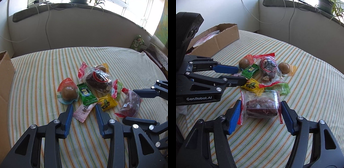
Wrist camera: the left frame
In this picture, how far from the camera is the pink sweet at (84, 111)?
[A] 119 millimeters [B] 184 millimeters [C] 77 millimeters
[A]
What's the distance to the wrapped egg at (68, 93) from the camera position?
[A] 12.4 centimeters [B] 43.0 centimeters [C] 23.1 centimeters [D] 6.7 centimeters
[A]
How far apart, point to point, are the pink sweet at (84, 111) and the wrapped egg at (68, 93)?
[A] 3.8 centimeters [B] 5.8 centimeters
[A]
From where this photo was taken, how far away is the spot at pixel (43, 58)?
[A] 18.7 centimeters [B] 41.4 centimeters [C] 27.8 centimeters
[A]
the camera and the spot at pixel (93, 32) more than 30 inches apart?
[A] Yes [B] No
[B]
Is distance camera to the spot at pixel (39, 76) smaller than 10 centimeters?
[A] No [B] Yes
[A]
